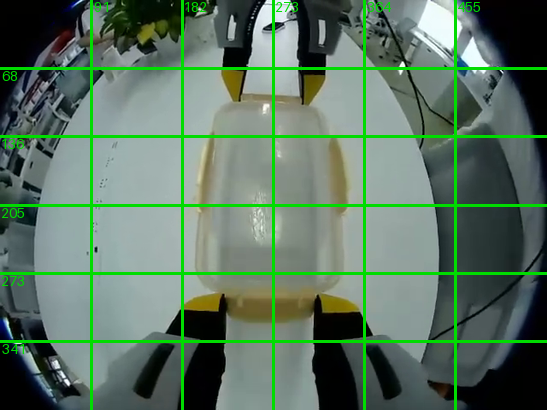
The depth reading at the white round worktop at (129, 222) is 21.5 cm.
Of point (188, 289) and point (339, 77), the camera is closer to point (188, 289).
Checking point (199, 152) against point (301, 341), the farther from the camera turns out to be point (199, 152).
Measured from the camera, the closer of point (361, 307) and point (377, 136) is point (361, 307).
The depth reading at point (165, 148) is 24.5 cm.
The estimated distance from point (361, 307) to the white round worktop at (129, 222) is 35.1 cm.
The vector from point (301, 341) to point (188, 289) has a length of 15.4 cm.
